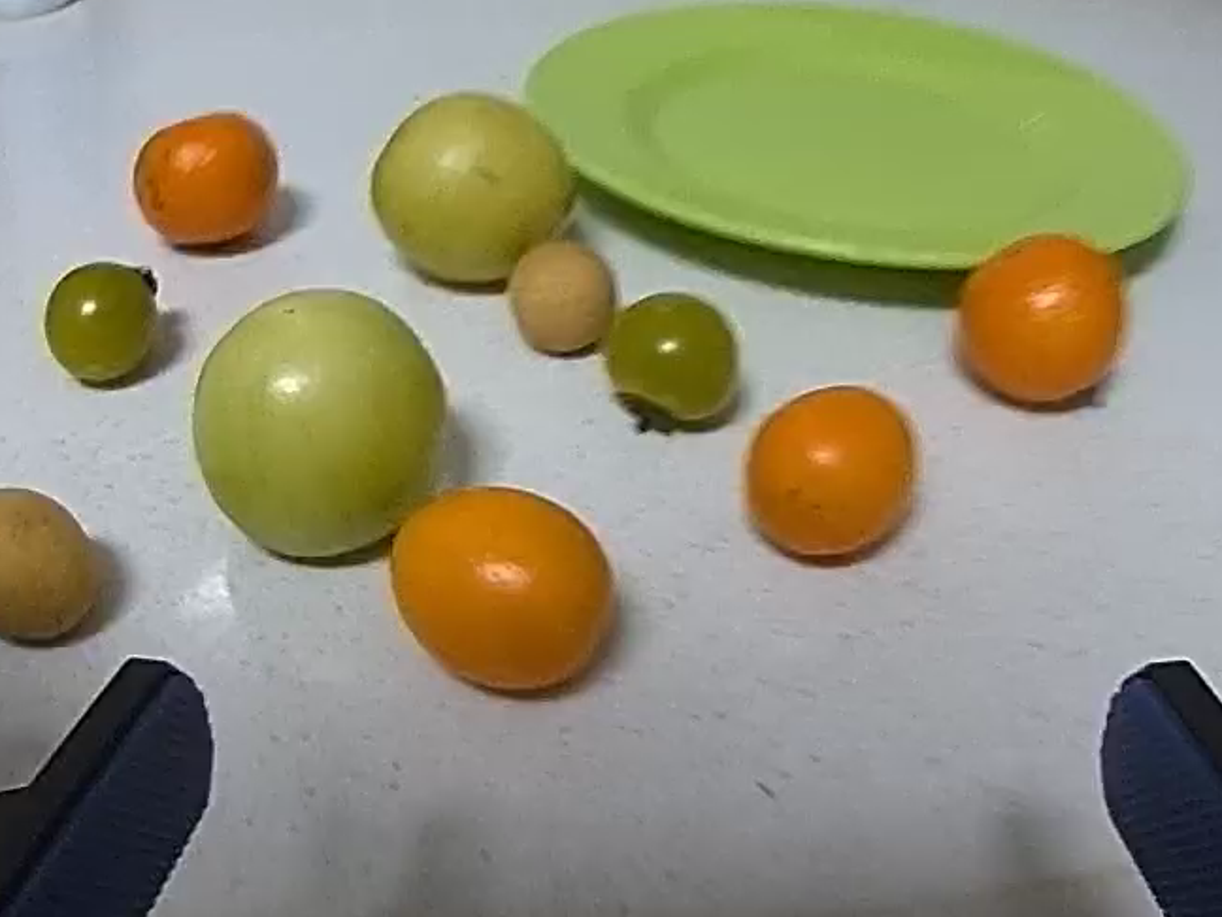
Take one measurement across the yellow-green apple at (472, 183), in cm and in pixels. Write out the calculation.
Physical span: about 4.8 cm
Edge pixels: (395, 249), (543, 124)
Apparent span = sqrt((543 - 395)^2 + (249 - 124)^2) = 194 px
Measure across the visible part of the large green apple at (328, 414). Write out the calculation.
Physical span: about 4.9 cm
Edge pixels: (226, 517), (412, 332)
Apparent span = sqrt((412 - 226)^2 + (517 - 332)^2) = 262 px
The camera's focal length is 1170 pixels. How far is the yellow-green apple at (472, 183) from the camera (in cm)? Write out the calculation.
Distance = focal length * physical span / apparent span = 1170 * 4.8 / 194 = 28.9 cm
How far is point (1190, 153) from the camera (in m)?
0.416
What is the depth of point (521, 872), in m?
0.158
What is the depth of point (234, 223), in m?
0.302
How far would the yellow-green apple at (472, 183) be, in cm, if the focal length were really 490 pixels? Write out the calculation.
Distance = focal length * physical span / apparent span = 490 * 4.8 / 194 = 12.1 cm
